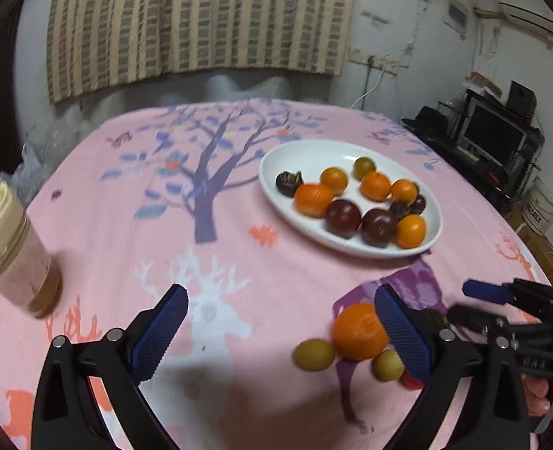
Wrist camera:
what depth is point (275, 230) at The camera is 246mm from point (275, 230).
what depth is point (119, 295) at The camera is 165mm from point (119, 295).
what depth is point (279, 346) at The camera is 158mm from point (279, 346).
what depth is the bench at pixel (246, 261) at The camera is 213mm from the bench at pixel (246, 261).
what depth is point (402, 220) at The camera is 225mm from point (402, 220).
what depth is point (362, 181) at The camera is 299mm from point (362, 181).
